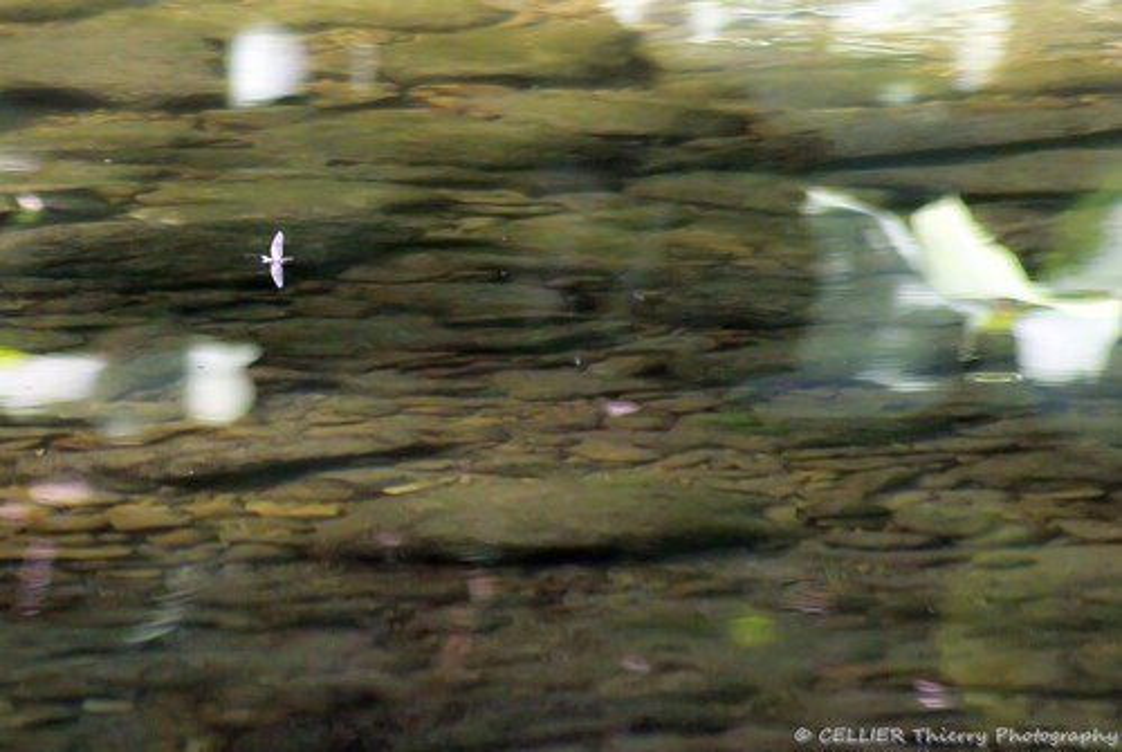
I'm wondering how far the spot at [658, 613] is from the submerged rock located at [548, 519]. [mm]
91 millimeters.
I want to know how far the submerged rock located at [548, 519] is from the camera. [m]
1.398 meters.
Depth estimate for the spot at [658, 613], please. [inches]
53.8 inches.
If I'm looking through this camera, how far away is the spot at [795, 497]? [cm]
140.6 centimeters.
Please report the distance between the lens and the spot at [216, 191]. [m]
1.570 meters.
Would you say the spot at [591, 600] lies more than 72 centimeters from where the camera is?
Yes.
